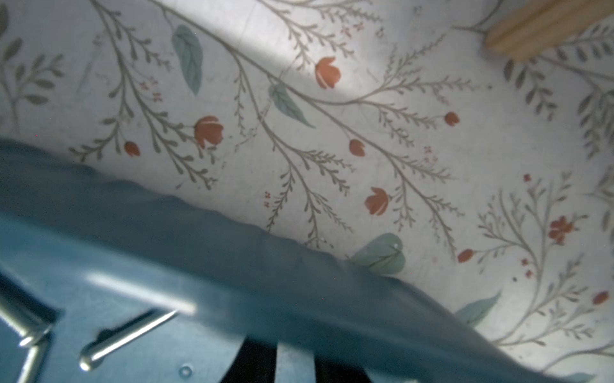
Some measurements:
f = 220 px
**How far from the camera would you say the spot at x=377, y=95 is, in centimeters?**
9.4

**Where along the depth axis is the spot at x=248, y=33, counting from the camera, in centimeters?**
8.4

**what is distance between the spot at x=105, y=63 and the spot at x=377, y=95
Use centimeters.**
10.9

**At what distance from the camera does the spot at x=105, y=63 appear, in centimeters?**
7.8

**Compute the depth of the spot at x=453, y=108 in camera coordinates. Use centimeters.**
9.9

**Next, the distance between the spot at x=453, y=108 and the spot at x=248, y=33. Use centimeters.**
9.4

**From where this photo was taken, how far away is the spot at x=247, y=28, in centimeters?**
8.4

**For this image, determine the depth of the spot at x=477, y=94. Use centimeters.**
10.0

